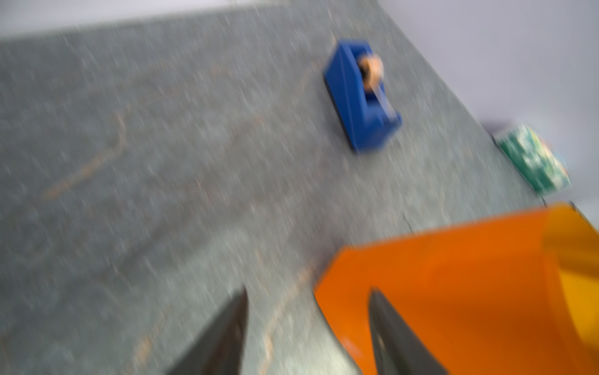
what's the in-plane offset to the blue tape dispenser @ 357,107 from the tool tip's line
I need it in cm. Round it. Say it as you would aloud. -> nine centimetres to the right, four centimetres up
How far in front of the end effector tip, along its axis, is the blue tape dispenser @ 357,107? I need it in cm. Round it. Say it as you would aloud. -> twenty-seven centimetres
